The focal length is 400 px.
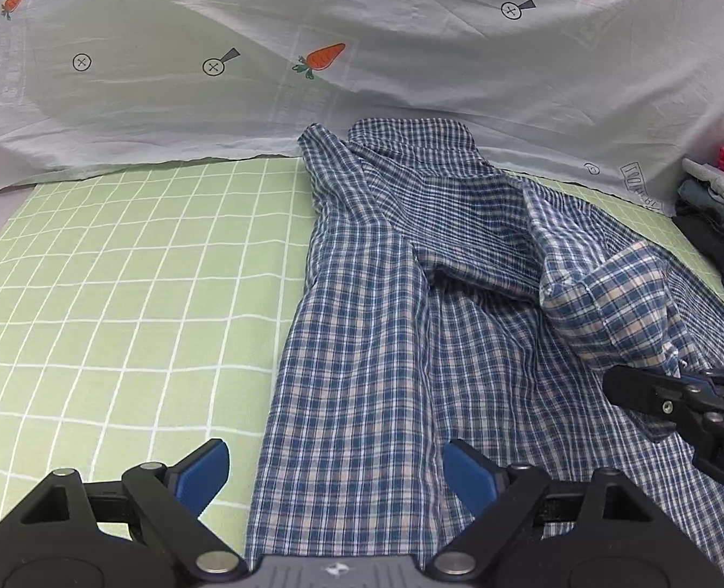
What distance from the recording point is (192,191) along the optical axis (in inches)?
16.54

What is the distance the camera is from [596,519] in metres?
0.06

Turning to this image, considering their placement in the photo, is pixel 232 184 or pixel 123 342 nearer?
pixel 123 342

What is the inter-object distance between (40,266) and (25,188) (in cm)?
25.7

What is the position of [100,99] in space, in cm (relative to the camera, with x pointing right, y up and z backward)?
(-34.5, 28.3, -41.8)

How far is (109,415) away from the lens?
22.1cm

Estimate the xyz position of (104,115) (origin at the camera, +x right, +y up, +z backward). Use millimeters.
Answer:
(-346, 264, -437)

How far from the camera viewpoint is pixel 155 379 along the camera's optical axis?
0.805ft

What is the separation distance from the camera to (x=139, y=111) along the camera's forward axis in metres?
0.45

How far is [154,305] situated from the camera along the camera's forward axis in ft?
0.96

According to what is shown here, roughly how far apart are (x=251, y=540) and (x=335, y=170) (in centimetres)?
32.3

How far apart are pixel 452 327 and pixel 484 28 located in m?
0.42

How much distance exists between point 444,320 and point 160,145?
44.2cm

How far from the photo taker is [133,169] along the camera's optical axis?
0.45 metres

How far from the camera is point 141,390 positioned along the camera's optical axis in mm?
238

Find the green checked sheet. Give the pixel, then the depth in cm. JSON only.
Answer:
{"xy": [95, 308], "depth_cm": 28.5}

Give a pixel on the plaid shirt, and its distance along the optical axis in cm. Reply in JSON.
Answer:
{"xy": [390, 336], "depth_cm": 24.8}

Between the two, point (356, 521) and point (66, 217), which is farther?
point (66, 217)

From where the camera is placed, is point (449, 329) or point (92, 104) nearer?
point (449, 329)
